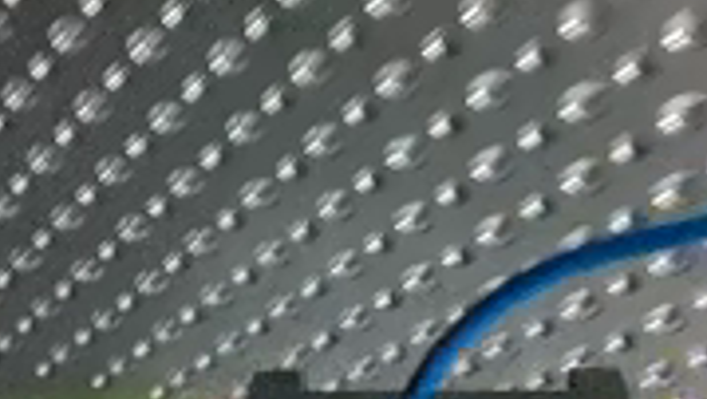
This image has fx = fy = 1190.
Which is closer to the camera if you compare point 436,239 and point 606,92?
point 606,92

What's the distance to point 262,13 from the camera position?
about 10.3 inches

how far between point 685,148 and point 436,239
about 2.7 inches

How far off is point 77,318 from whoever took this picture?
about 14.2 inches

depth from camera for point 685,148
about 9.6 inches

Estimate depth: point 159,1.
about 10.6 inches

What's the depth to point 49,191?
about 12.8 inches

